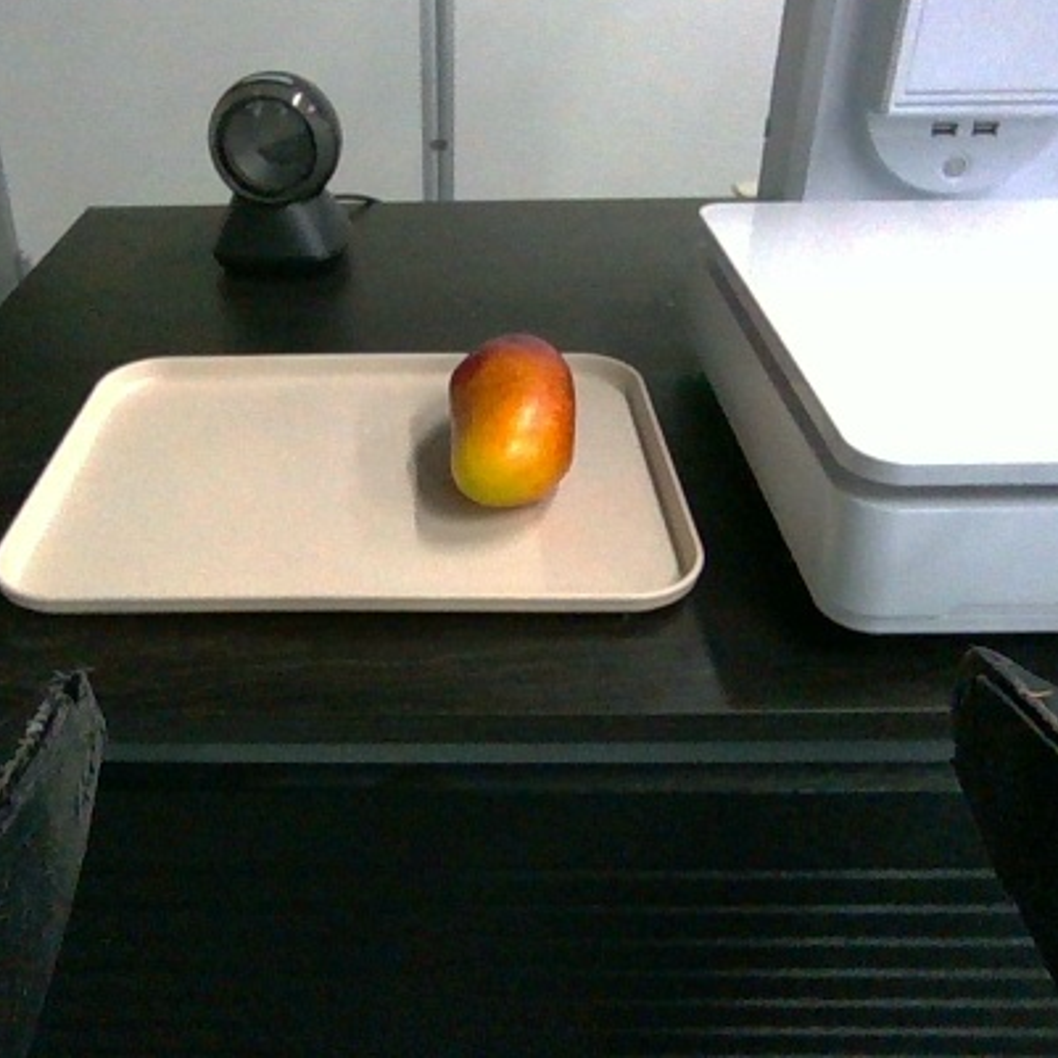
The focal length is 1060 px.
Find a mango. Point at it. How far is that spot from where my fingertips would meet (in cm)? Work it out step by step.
Where the fingertips would meet: at (520, 687), depth: about 10.0 cm
Mango: at (510, 420), depth: about 47.2 cm
Forward = object depth - fingertip depth = 47.2 - 10.0 = 37.2 cm
Right of the fingertips: about 2.8 cm
Down from the fingertips: about -3.5 cm
Straight-line distance = sqrt(forward^2 + right^2 + down^2) = sqrt(37.2^2 + 2.8^2 + (-3.5)^2) = 37.5 cm
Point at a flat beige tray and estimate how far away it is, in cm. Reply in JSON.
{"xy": [244, 492], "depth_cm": 51.1}
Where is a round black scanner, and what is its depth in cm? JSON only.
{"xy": [278, 170], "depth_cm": 73.9}
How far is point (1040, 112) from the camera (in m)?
0.613
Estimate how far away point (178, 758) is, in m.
0.394
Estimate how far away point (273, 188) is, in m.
0.742
